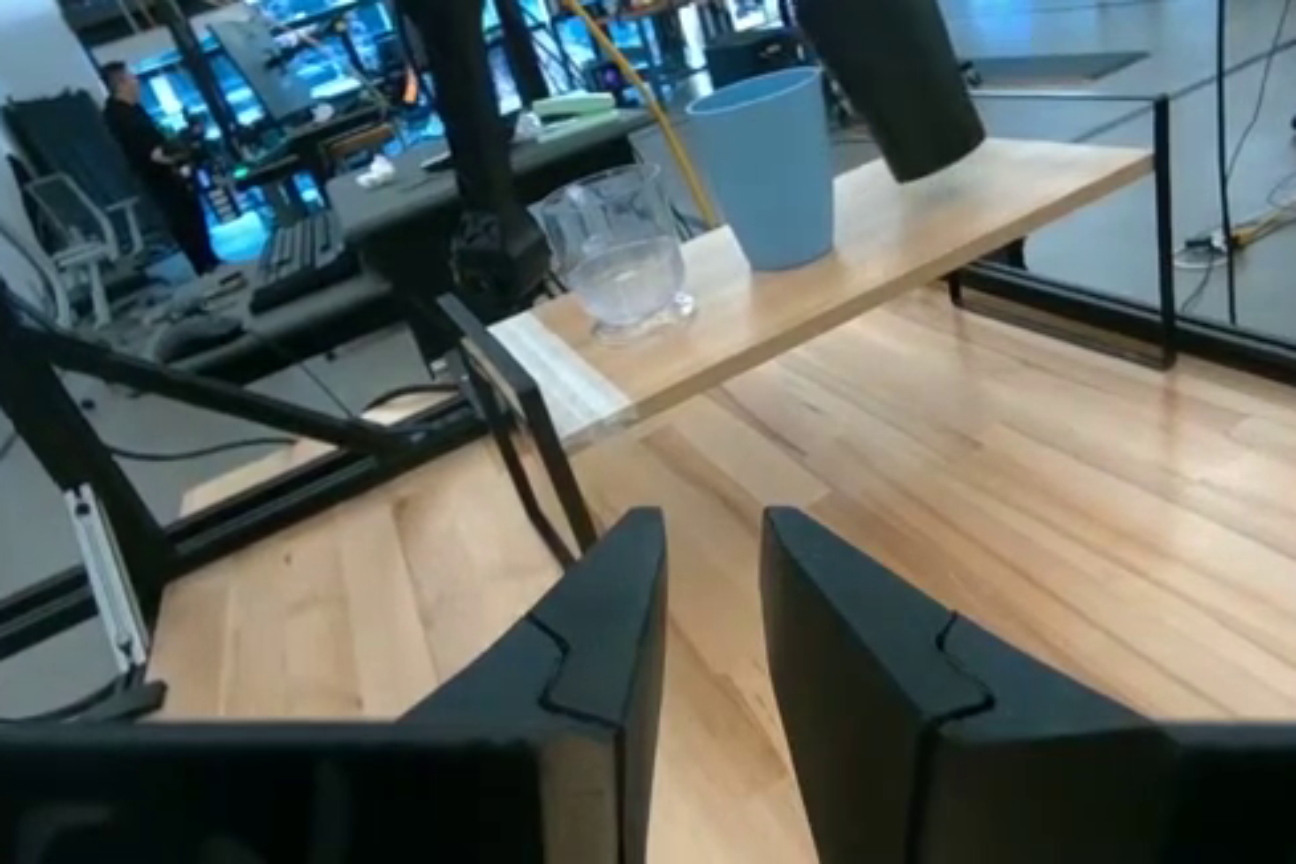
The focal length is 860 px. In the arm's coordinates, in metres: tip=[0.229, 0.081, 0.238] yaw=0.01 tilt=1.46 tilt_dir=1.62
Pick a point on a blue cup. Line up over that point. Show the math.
Blue cup: at (767, 162)
Where the gripper would land: below the image
Gap right in the image: about 0.043 m
Gap up in the image: about 0.405 m
Image right, in the arm's axes = (cos(yaw), sin(yaw)) = (cos(0.01), sin(0.01)) = (1.000, 0.010)
Image up, in the arm's axes = (-sin(yaw), cos(yaw)) = (-0.010, 1.000)
Move = gap right * image right + gap up * image up = 0.043 * (1.000, 0.010) + 0.405 * (-0.010, 1.000) = (0.039, 0.405) m
Goal = tip + move = (0.229, 0.081) + (0.039, 0.405) = (0.268, 0.486) m
Distance to move = sqrt(0.039^2 + 0.405^2) = 0.407 m
Lined up before the move (within 0.02 m)? 0.407 >= 0.02, so no
